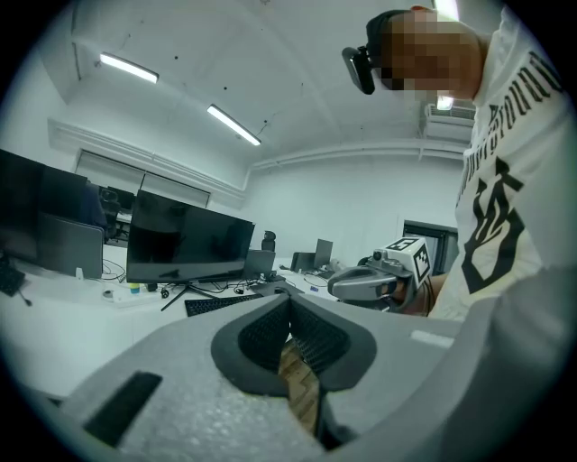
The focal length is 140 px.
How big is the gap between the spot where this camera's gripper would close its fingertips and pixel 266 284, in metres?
1.007

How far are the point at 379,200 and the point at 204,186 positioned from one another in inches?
157.81

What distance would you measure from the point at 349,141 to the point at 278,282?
308.0cm

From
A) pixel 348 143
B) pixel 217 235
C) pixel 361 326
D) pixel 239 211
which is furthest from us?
pixel 239 211

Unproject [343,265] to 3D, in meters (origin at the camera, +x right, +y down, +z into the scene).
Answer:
(0.910, 0.603, 2.114)

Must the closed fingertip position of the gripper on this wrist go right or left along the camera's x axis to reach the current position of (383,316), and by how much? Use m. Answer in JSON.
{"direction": "right", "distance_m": 0.042}

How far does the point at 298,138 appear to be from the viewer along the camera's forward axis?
2.844 meters

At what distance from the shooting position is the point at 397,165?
1917 mm

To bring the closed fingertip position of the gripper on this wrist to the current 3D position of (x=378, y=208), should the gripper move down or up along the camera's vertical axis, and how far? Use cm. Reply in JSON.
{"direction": "up", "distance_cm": 39.5}

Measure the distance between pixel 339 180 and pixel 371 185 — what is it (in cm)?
62.6

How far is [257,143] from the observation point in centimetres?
252.5

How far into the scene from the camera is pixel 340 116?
2.014m

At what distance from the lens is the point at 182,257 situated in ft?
1.702

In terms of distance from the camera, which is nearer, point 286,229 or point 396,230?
point 396,230

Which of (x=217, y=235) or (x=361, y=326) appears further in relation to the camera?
(x=217, y=235)

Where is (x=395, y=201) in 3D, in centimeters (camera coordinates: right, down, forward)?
(175.4, -45.4, 188.8)

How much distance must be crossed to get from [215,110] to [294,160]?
1890 millimetres

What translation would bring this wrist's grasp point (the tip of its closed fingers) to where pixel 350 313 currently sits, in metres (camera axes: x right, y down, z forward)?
(0.027, -0.005, -0.043)

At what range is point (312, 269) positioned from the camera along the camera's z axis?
5.999 feet

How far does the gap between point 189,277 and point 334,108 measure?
3006 millimetres

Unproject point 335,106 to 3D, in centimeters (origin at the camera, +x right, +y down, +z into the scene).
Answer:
(82.3, -214.2, 183.6)

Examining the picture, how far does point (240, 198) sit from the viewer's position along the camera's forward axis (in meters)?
4.032

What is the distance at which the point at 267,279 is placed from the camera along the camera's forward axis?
1.139 m

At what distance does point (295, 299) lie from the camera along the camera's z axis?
0.100m

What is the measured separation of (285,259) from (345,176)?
1.940 m

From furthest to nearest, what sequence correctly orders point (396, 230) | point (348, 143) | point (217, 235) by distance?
1. point (348, 143)
2. point (396, 230)
3. point (217, 235)

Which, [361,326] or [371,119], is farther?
[371,119]
